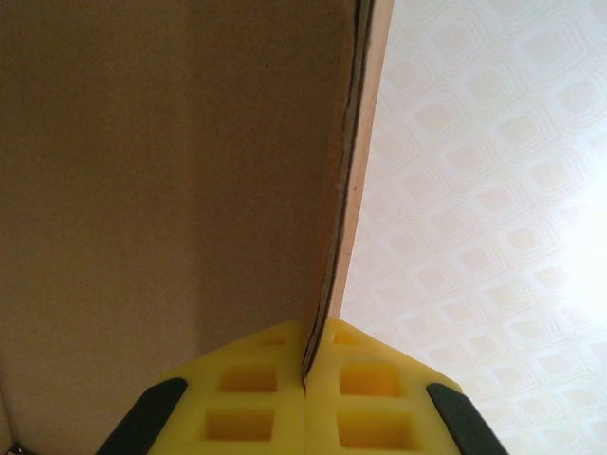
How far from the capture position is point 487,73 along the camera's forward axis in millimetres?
310

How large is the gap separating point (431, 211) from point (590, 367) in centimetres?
22.9

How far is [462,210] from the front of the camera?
357mm

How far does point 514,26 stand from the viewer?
294 mm

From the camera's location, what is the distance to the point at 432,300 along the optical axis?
1.313 ft

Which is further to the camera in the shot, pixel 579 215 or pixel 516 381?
pixel 516 381

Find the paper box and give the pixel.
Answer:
[171,171]

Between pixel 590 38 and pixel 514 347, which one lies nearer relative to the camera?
pixel 590 38

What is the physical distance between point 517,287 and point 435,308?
83 millimetres

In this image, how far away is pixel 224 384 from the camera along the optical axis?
2.73 inches

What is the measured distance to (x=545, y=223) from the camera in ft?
1.109

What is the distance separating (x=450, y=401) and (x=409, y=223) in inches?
13.04

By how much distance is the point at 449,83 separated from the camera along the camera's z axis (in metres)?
0.322

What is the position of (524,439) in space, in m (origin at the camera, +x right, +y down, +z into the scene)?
(0.261, 0.250, 0.431)

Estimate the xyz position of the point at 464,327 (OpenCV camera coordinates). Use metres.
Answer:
(0.176, 0.110, 0.401)

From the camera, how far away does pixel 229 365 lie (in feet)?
0.233

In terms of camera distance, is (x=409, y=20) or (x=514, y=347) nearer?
(x=409, y=20)

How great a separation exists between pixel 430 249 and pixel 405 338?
11.7 cm
